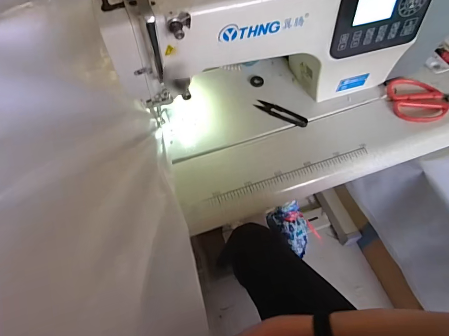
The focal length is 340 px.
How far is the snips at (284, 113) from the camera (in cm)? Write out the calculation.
Edge pixels: (256, 103), (307, 124)
True span ~ 9.7 cm
Span in the image = sqrt((307 - 256)**2 + (124 - 103)**2) = 55 px
Distance from the camera = focal length * true span / span in the image = 340 * 9.7 / 55 = 60.0 cm
